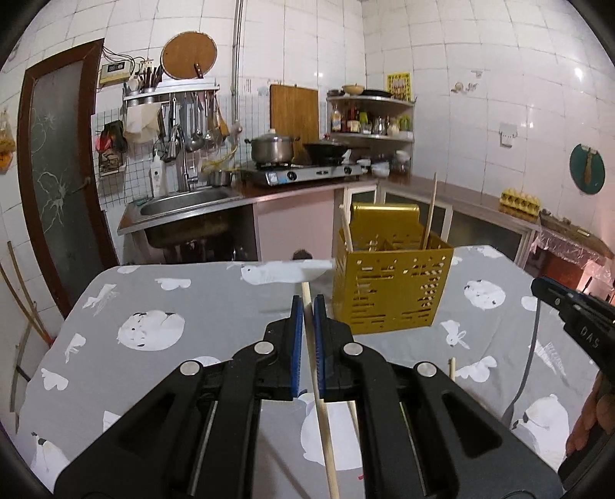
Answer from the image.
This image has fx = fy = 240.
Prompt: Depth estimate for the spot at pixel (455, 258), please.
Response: around 49.6 cm

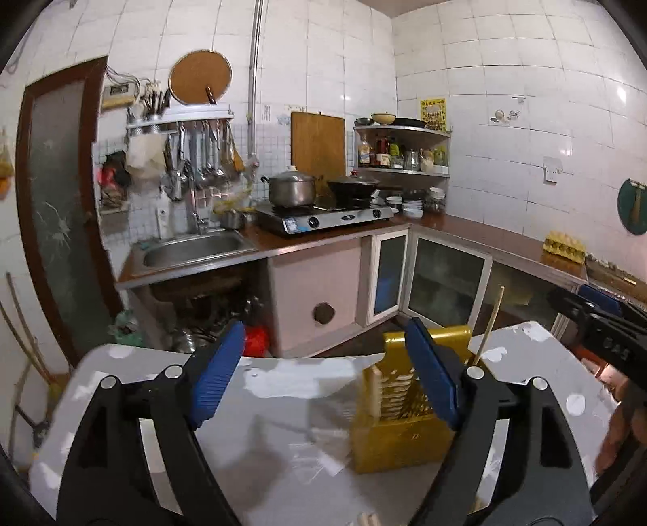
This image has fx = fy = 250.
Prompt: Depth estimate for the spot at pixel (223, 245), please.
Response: around 103.4 cm

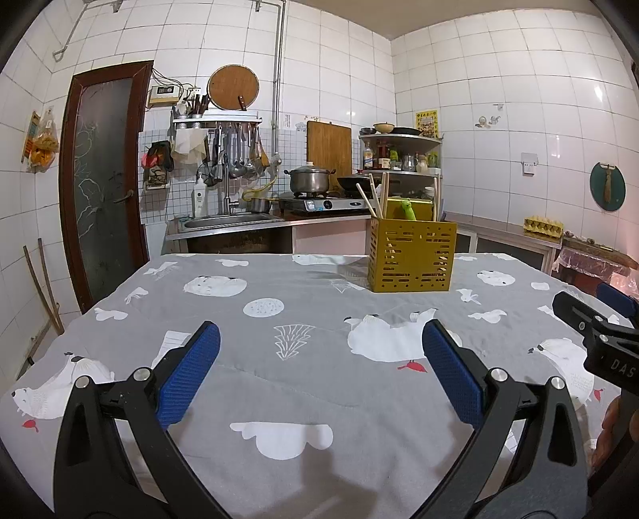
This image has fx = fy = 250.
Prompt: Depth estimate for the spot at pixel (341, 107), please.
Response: around 185.2 cm

